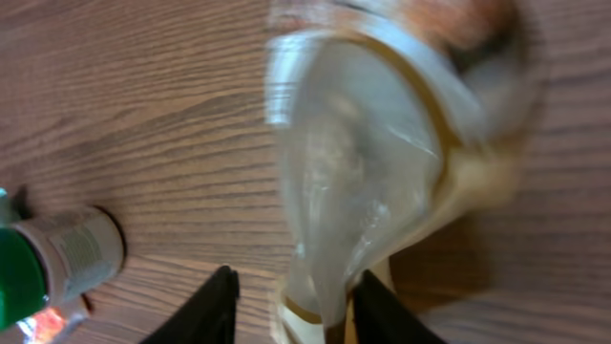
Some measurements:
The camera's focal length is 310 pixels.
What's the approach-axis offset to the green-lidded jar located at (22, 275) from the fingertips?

Estimated 0.081 m.

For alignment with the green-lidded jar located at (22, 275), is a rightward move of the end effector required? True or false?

False

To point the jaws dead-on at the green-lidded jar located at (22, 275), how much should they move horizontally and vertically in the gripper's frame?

Move 0.183 m to the left and 0.074 m down.

